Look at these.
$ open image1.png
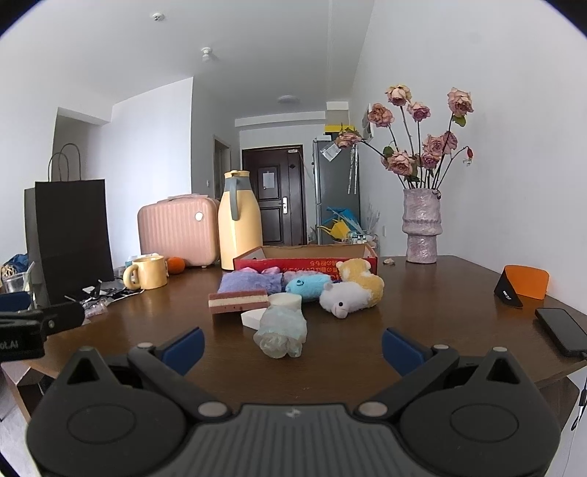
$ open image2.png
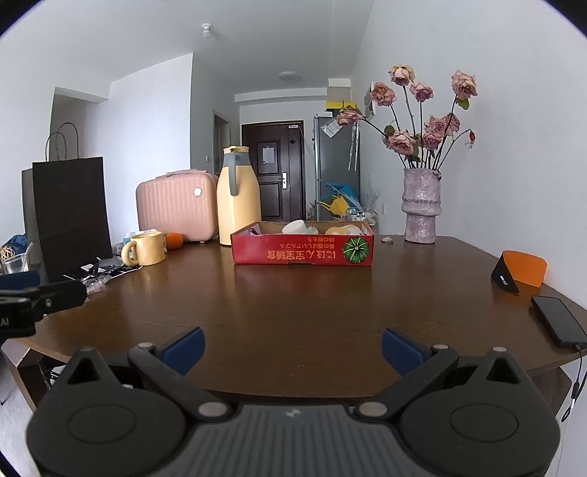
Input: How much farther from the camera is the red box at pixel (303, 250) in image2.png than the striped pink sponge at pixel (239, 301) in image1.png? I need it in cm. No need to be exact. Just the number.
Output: 17
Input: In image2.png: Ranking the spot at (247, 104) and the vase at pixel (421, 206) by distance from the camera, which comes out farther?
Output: spot at (247, 104)
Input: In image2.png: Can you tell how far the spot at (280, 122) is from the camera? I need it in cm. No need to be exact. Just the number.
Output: 456
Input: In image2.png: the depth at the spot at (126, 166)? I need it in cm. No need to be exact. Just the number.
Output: 284
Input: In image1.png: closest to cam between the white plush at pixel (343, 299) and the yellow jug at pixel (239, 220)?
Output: white plush
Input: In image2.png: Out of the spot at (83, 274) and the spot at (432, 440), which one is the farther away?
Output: spot at (83, 274)
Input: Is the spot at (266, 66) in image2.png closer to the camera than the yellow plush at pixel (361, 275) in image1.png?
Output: No
